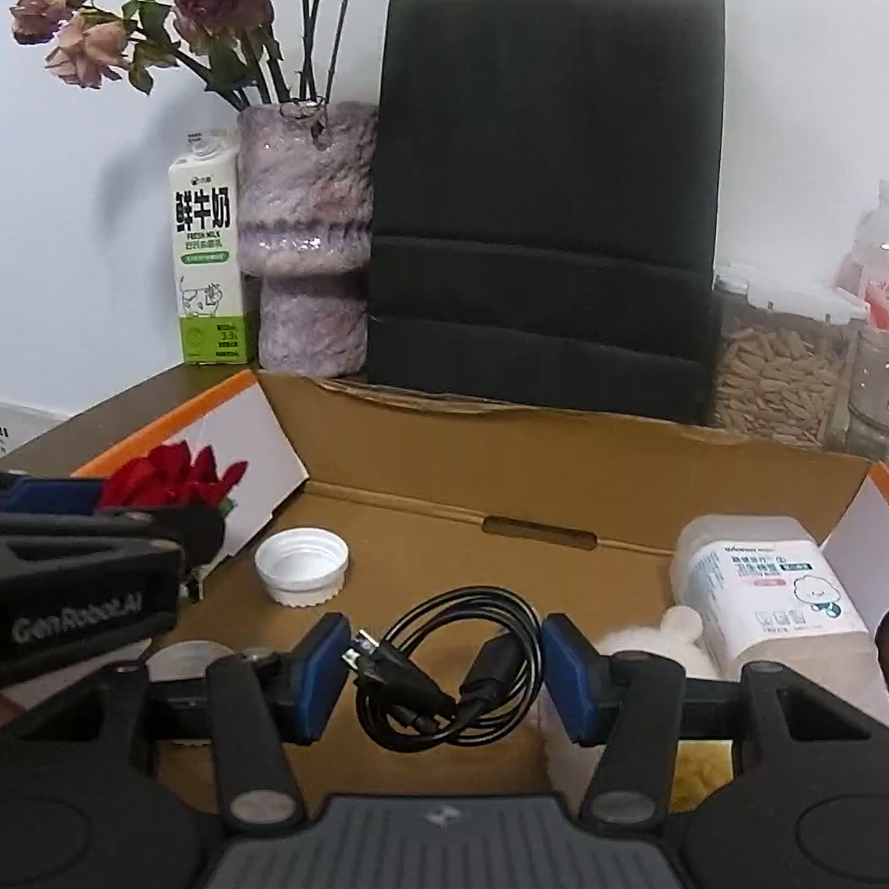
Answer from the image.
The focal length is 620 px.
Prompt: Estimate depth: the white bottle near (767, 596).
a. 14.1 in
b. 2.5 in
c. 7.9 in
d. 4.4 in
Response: c

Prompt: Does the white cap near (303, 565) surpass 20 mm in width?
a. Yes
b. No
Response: a

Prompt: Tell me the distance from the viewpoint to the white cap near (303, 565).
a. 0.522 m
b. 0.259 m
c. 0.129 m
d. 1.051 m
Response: b

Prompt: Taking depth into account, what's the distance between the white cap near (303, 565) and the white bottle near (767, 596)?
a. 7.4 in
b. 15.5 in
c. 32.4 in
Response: a

